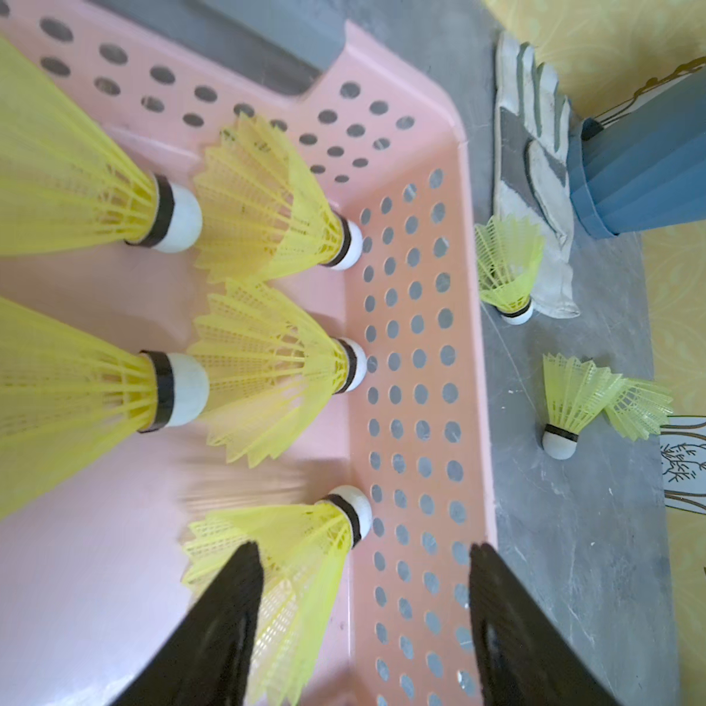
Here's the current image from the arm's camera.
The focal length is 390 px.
The up/down move of the end effector in its own frame that lines it up with the shuttlecock at (275, 231) is 5.6 centimeters up.
The off-center distance of the shuttlecock at (275, 231) from the gripper centerline is 3.1 centimeters left.
The remaining forward travel before the fingers are even with the shuttlecock at (275, 231) is 8.7 centimeters.
